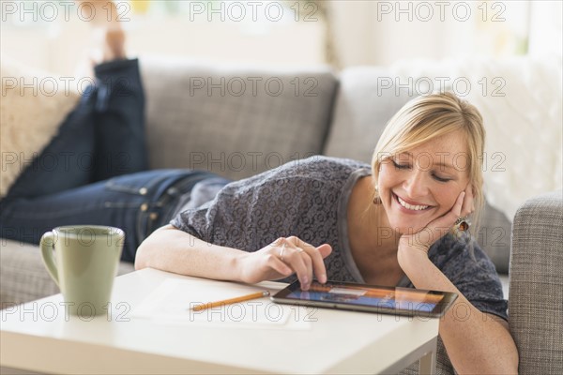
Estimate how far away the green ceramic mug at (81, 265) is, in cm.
191.2
